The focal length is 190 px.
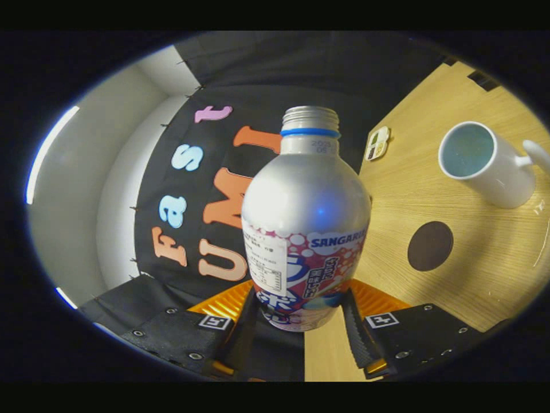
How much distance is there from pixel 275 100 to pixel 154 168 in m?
0.764

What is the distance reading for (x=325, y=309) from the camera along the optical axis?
0.098 meters

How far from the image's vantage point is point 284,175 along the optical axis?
2.97 inches

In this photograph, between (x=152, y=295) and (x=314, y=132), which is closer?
(x=314, y=132)

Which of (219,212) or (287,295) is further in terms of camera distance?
(219,212)

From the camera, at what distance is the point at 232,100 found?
0.806 metres

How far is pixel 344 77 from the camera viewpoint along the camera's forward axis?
0.661 m

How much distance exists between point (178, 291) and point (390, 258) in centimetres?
109.3

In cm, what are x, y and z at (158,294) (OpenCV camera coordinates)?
(-70.4, 57.4, 83.0)

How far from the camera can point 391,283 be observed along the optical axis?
0.232m

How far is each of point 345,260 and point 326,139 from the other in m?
0.065

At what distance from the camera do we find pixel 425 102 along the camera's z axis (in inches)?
8.28

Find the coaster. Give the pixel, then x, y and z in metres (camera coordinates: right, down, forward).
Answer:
[429, 246], at (0.202, 0.059, 0.179)

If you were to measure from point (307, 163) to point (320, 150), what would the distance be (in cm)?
1.1

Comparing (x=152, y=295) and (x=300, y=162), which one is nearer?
(x=300, y=162)

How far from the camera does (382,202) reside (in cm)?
36.3

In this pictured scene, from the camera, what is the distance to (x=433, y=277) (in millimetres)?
147

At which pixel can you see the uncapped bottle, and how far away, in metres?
(305, 229), 0.069 metres

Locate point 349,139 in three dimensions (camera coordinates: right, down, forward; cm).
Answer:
(31.8, -33.9, 72.5)
